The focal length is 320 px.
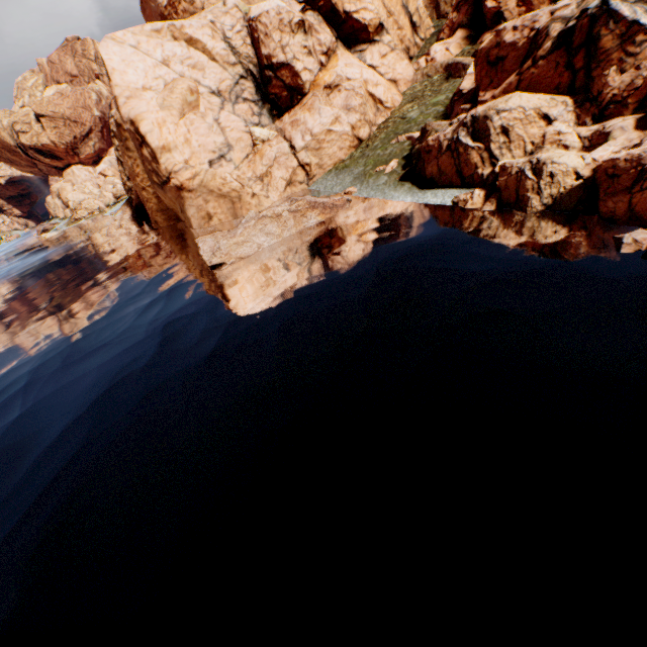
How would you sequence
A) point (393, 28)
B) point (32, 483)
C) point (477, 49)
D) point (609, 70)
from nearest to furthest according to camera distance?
point (32, 483), point (609, 70), point (477, 49), point (393, 28)

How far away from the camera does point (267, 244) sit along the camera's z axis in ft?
81.6

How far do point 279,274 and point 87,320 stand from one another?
49.0 feet

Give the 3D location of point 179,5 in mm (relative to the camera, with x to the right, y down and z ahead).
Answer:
(-19427, -42875, 43625)

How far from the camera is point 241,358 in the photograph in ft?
46.6

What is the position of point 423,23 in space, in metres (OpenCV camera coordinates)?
(14.11, -42.48, 45.84)

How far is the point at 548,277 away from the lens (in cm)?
1257

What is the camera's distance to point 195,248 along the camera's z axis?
30281 mm

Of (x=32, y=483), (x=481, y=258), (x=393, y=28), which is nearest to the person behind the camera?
(x=32, y=483)

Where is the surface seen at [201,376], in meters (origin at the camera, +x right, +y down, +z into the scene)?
(-5.26, 2.29, 13.98)

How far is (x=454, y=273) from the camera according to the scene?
14688 millimetres

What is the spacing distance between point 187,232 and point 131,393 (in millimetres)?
26963

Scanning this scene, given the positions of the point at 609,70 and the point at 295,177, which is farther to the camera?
the point at 295,177

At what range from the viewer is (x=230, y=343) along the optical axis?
1540 centimetres

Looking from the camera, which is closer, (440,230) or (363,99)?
(440,230)

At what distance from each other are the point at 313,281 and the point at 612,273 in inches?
498

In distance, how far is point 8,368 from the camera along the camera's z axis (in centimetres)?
2067

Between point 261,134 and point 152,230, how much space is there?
62.5 ft

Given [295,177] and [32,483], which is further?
[295,177]

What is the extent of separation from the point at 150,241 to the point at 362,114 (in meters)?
28.5

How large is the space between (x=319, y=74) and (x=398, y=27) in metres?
14.1

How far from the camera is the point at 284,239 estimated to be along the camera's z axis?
25.2 m

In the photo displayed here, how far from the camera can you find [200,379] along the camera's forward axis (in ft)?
45.4
